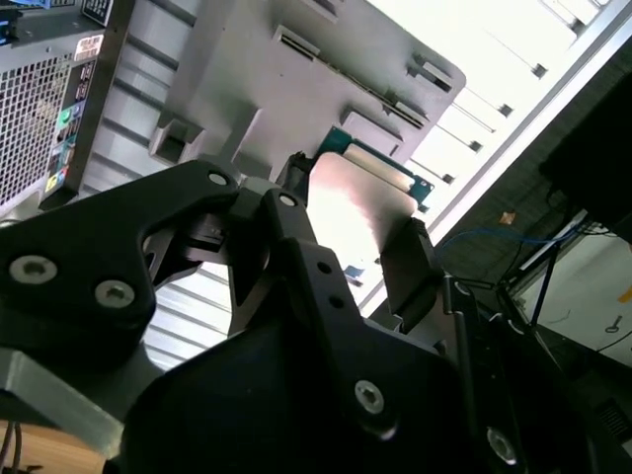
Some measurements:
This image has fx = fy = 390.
In this image, the depth of the spot at pixel (338,77) is roughly 0.33 metres.
Checking the spot at pixel (475,312) against the spot at pixel (550,268), the one with less depth is the spot at pixel (475,312).
The z-distance from the camera to the spot at pixel (268,137) is 0.36 metres.
The camera sees the spot at pixel (466,325) at a depth of 0.10 metres.
The front-to-back separation from the spot at pixel (107,276) back to the spot at pixel (617,118) is 1.01 metres.
The actual distance between the spot at pixel (268,137) and the spot at pixel (466,325) is close to 0.30 metres.
